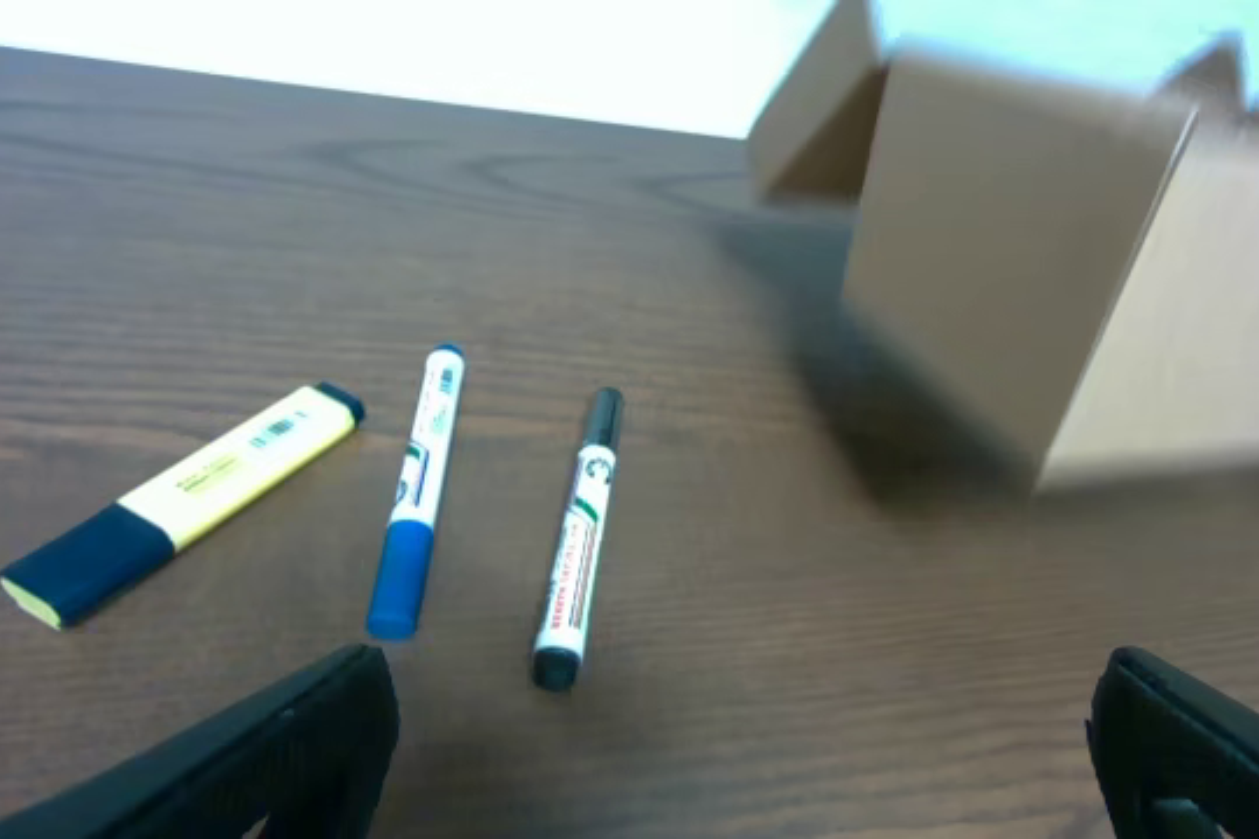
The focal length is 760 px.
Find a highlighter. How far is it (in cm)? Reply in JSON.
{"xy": [96, 560], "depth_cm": 22.4}
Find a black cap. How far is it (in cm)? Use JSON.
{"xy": [605, 418], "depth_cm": 32.1}
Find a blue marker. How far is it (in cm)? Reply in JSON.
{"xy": [423, 467], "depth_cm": 27.8}
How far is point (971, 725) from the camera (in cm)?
27.0
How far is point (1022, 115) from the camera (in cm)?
22.1
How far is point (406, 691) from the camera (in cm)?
23.2
